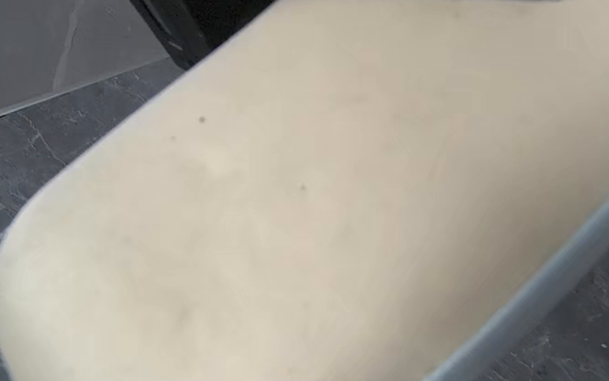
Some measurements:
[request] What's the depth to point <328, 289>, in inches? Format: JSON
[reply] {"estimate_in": 2.8}
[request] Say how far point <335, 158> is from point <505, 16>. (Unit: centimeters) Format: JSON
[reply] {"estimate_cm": 4.0}
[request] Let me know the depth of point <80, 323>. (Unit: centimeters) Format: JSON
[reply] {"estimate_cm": 7.7}
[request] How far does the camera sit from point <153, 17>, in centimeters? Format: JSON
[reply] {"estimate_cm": 13.7}
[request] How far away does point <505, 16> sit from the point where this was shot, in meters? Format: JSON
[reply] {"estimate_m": 0.084}
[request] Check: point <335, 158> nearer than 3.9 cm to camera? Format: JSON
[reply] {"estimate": false}
